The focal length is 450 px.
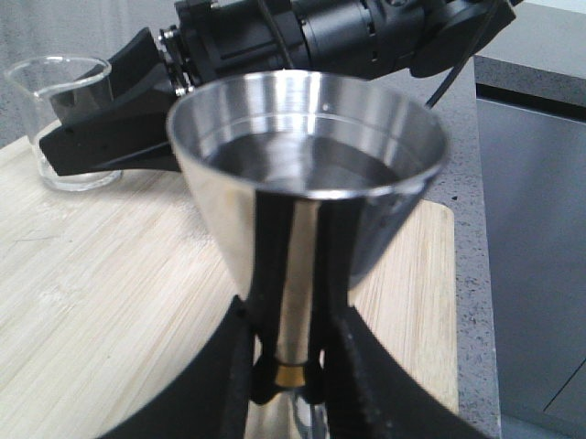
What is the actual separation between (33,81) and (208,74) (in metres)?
0.087

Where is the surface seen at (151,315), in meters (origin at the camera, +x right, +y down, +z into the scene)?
(-0.061, 0.049, 0.194)

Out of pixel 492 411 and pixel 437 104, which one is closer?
pixel 492 411

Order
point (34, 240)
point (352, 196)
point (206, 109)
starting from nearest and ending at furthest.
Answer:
point (352, 196) < point (206, 109) < point (34, 240)

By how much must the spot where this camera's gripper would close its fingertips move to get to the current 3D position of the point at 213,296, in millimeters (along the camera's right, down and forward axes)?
(-36, 11, 90)

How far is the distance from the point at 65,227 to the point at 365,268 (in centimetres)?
19.8

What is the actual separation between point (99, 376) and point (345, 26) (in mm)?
203

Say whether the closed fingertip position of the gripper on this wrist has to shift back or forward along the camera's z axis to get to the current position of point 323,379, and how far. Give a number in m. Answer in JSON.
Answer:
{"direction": "back", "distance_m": 0.039}

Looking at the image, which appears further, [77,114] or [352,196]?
[77,114]

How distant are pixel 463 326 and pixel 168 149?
18.0 cm

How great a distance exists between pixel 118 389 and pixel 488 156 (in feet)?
2.154

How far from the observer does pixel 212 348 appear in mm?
83

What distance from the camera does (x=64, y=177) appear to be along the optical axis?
0.251m

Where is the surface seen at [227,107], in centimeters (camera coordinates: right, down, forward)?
(-1.5, -2.1, 10.0)

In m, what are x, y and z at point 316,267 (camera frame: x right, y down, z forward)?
(0.004, 0.011, 0.075)

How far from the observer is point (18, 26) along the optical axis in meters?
0.509

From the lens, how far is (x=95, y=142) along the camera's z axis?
229 millimetres

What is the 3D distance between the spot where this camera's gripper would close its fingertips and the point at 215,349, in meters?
0.037

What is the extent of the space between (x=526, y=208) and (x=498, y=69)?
22.2 cm

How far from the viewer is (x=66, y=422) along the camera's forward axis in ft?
0.504

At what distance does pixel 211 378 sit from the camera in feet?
0.248

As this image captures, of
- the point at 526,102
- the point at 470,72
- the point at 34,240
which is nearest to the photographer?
the point at 34,240

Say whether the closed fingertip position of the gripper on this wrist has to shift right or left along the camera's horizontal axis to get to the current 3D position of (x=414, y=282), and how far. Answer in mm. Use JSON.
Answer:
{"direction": "right", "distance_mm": 62}

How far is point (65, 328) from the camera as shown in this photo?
0.184m

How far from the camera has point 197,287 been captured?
209 mm

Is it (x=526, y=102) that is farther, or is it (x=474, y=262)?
(x=526, y=102)

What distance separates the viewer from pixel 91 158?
234 millimetres
